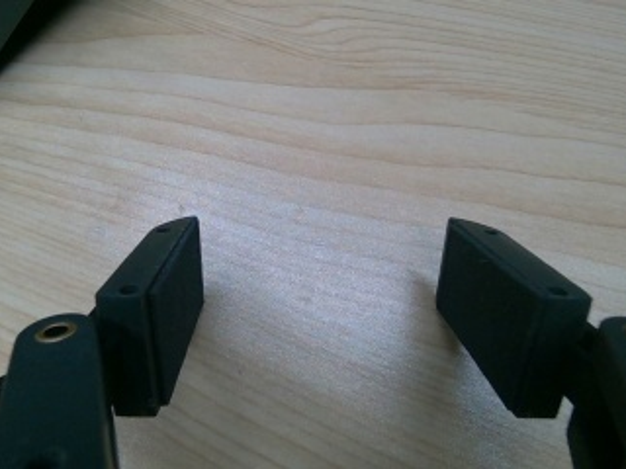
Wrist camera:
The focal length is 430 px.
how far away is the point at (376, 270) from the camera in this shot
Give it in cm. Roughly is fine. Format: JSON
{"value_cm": 11}
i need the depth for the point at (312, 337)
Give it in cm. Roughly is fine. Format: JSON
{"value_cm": 10}
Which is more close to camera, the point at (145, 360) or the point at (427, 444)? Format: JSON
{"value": "point at (145, 360)"}
